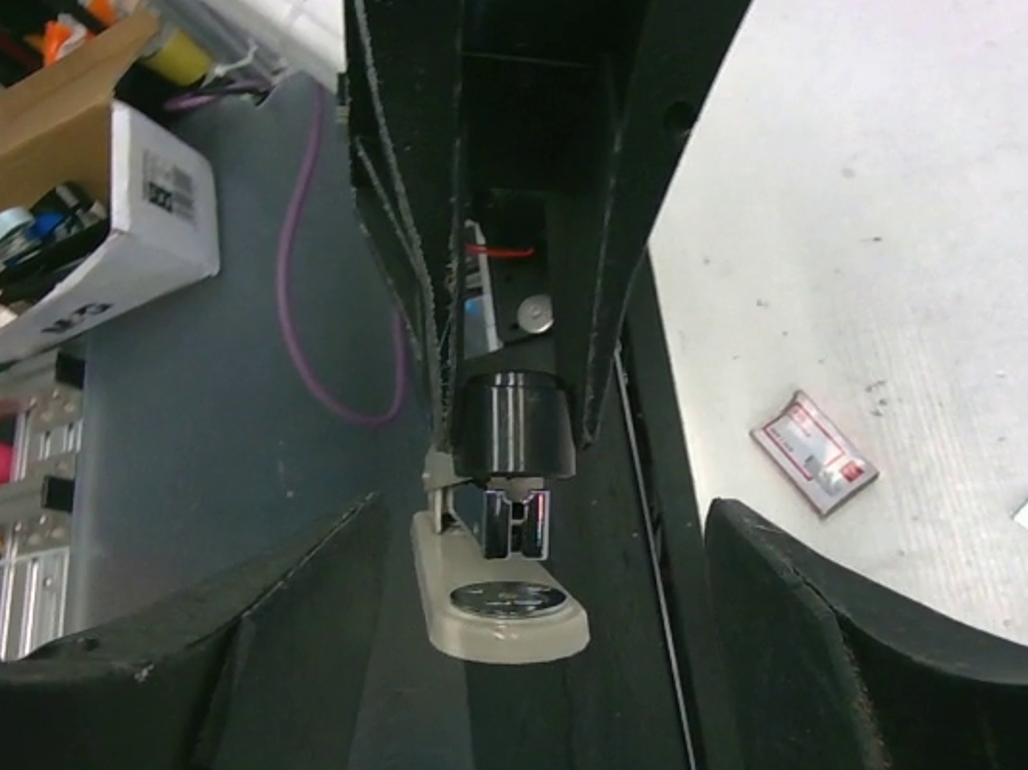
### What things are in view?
A stapler-like tool with a black top and beige base, a small red-and-white box, a purple cable, an open box of items and black gripper parts are in view.

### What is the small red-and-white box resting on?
The small red-and-white box is resting on a white surface.

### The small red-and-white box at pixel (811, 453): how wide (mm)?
Approximately 39 millimetres.

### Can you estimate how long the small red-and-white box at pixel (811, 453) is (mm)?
Approximately 62 millimetres.

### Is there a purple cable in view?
Yes, a purple cable is in view.

